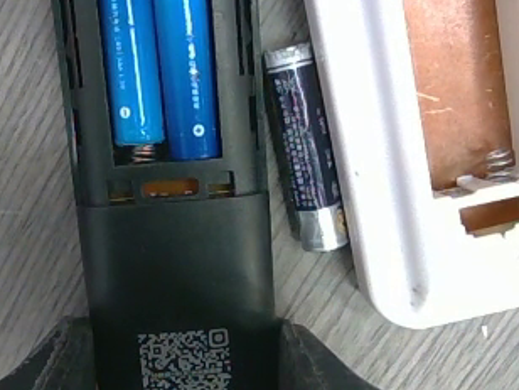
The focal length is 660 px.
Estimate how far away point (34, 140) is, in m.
0.141
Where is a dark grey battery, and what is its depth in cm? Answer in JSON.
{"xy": [294, 90], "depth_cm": 13.3}
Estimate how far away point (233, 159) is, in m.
0.128
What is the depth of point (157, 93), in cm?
12.6
